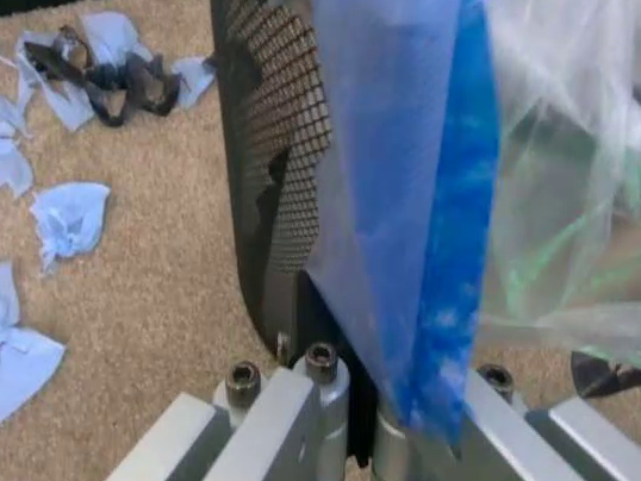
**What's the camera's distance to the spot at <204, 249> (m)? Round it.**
About 0.34 m.

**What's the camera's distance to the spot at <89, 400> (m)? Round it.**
About 0.28 m.

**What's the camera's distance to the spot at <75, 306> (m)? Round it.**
About 0.30 m.

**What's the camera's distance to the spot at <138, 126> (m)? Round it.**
About 0.37 m.

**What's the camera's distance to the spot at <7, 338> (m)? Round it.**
About 0.28 m.

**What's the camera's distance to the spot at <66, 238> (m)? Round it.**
About 0.31 m.

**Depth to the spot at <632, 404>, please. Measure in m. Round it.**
Around 0.36 m.

